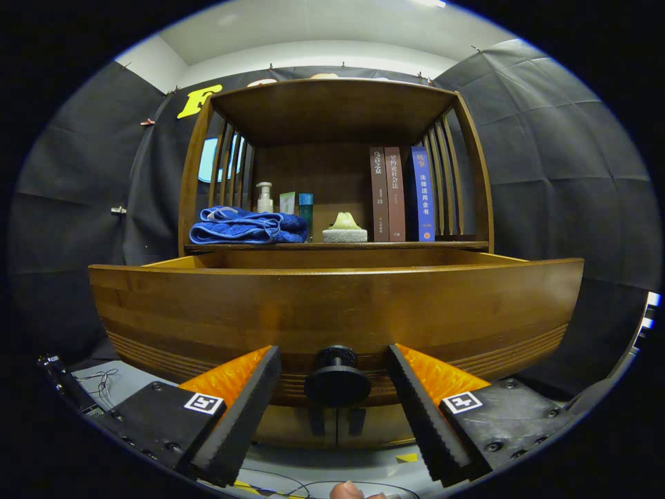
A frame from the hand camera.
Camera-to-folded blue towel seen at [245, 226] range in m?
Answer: 0.338 metres
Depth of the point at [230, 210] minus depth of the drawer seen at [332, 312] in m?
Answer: 0.252 metres
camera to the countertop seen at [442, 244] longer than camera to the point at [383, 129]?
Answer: No
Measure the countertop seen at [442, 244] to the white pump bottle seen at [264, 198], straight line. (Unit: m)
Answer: 0.458 metres
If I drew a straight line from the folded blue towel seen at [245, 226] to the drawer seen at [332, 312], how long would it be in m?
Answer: 0.264 metres
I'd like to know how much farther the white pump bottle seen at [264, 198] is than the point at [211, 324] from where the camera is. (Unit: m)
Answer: 0.449 metres
